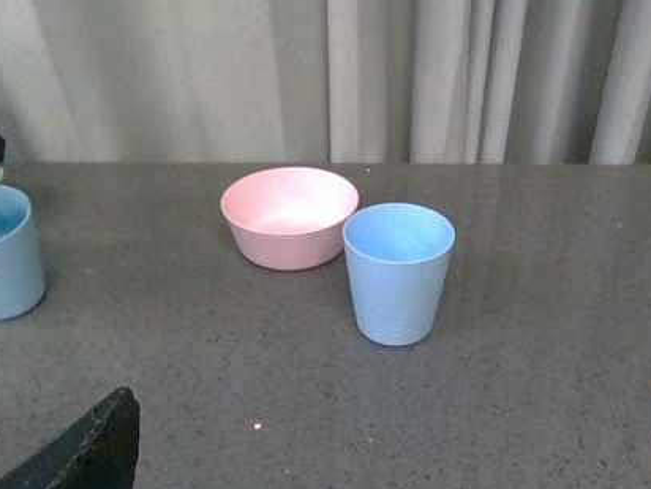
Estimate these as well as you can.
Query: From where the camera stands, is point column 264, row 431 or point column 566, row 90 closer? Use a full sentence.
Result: When point column 264, row 431 and point column 566, row 90 are compared by distance to the camera, the closer is point column 264, row 431.
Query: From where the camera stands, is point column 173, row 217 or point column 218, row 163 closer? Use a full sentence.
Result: When point column 173, row 217 and point column 218, row 163 are compared by distance to the camera, the closer is point column 173, row 217.
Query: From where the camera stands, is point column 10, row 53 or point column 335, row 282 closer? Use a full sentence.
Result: When point column 10, row 53 and point column 335, row 282 are compared by distance to the camera, the closer is point column 335, row 282.
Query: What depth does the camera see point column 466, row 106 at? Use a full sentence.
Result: From the lens, point column 466, row 106 is about 26.7 inches away.
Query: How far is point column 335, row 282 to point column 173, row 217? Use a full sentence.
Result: From point column 335, row 282 to point column 173, row 217 it is 7.7 inches.
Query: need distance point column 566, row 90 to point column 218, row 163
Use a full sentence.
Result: Taking depth into account, point column 566, row 90 and point column 218, row 163 are 15.6 inches apart.
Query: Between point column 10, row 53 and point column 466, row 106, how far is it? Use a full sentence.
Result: Point column 466, row 106 and point column 10, row 53 are 19.4 inches apart.
